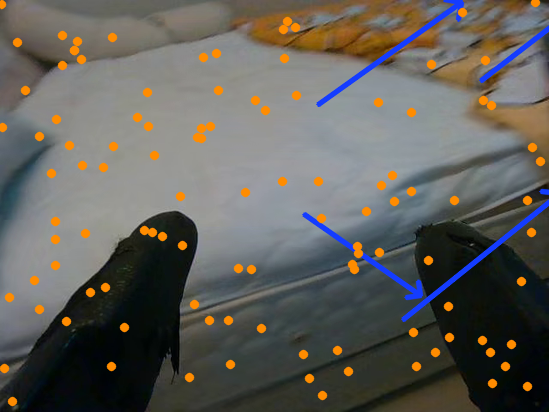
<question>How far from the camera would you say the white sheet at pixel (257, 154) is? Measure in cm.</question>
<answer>about 61.7cm</answer>
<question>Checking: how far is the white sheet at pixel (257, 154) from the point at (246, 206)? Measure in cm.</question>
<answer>about 13.6cm</answer>
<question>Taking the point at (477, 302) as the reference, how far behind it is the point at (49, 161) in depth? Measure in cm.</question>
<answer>about 59.1cm</answer>
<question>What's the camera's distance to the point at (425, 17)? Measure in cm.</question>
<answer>about 118.0cm</answer>
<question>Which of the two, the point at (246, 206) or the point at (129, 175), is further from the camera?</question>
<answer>the point at (129, 175)</answer>
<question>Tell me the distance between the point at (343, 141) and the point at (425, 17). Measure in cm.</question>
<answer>about 85.5cm</answer>
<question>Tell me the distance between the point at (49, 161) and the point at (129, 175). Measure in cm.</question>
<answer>about 19.7cm</answer>
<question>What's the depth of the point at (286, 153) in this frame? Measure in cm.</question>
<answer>about 61.1cm</answer>
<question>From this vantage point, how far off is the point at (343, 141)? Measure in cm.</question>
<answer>about 62.2cm</answer>
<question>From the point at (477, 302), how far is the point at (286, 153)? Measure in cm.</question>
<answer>about 55.0cm</answer>
